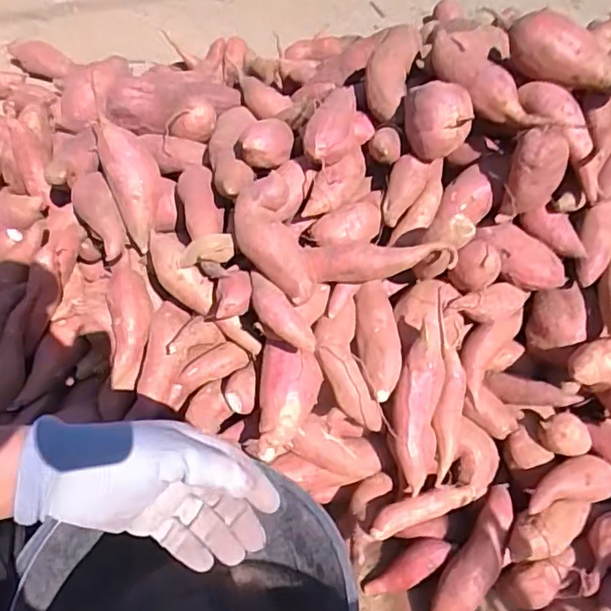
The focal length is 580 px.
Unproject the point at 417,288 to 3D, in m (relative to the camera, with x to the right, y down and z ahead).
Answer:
(0.135, -0.020, 0.709)

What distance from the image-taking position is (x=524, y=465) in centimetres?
70.8

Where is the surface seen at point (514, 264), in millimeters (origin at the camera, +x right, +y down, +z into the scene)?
(252, -48, 711)

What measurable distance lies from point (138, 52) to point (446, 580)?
1.49 meters

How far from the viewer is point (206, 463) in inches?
13.30

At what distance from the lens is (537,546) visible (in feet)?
2.07

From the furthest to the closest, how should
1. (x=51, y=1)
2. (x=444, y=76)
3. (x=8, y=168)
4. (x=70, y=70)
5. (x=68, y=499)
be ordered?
(x=51, y=1) > (x=70, y=70) > (x=8, y=168) > (x=444, y=76) > (x=68, y=499)

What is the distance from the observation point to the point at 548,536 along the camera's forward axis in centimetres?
62.4

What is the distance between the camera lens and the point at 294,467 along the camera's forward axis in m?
0.70

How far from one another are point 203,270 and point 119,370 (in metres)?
0.18

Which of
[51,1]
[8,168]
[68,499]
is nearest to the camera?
[68,499]

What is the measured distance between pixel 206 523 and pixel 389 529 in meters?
0.31

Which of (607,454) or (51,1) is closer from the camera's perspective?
(607,454)

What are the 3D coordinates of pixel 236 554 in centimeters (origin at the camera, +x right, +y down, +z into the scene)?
(-4.5, 16.4, 36.8)

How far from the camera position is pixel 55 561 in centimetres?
55.1

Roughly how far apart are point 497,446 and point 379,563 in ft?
0.71

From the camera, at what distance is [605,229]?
2.312 ft

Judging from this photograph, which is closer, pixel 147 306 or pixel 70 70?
pixel 147 306

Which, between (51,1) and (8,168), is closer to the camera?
(8,168)

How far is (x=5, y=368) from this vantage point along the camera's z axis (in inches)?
30.09

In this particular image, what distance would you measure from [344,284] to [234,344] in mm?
159

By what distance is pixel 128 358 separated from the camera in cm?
72.7

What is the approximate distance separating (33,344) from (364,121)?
1.710 ft
